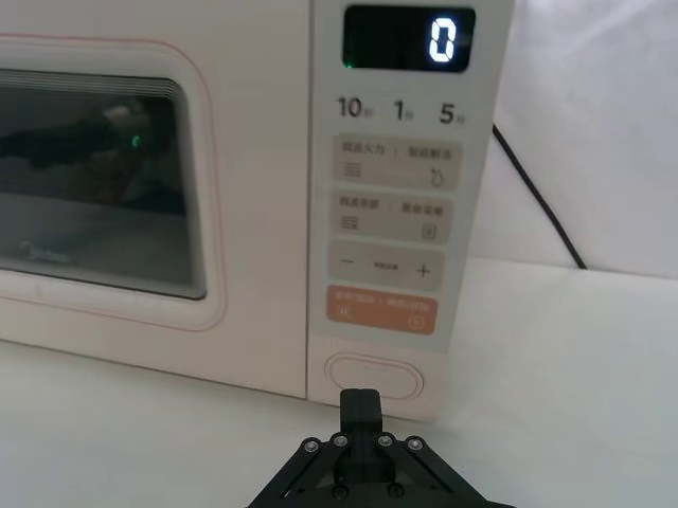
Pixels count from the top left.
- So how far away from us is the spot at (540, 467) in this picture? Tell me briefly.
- Its depth is about 9.6 inches.
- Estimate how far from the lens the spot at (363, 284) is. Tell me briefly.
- Depth: 8.7 inches.
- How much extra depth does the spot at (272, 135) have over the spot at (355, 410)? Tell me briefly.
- About 1.7 inches.
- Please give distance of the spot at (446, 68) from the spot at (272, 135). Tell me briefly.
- That's roughly 3.3 inches.
